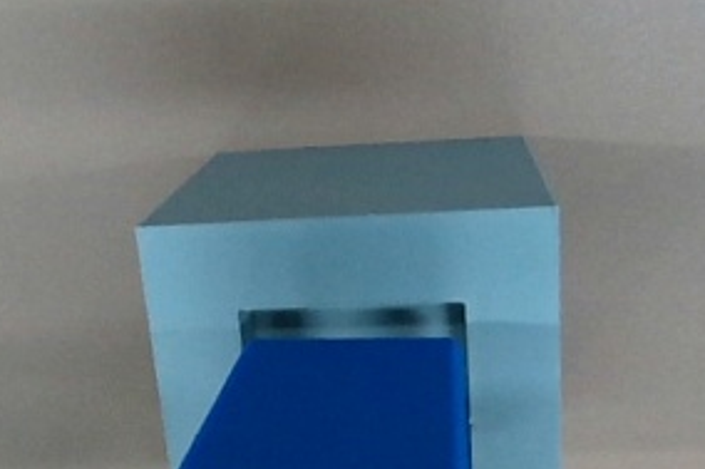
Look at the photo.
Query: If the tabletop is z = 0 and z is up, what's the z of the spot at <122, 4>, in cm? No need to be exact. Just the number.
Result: 0
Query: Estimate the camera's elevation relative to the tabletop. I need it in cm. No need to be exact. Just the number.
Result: 28
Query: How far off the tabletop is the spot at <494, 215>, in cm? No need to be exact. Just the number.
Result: 8
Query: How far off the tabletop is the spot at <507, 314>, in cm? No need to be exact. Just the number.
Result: 8
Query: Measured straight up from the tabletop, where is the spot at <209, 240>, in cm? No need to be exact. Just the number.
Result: 8
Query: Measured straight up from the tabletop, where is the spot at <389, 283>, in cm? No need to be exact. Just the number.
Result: 8
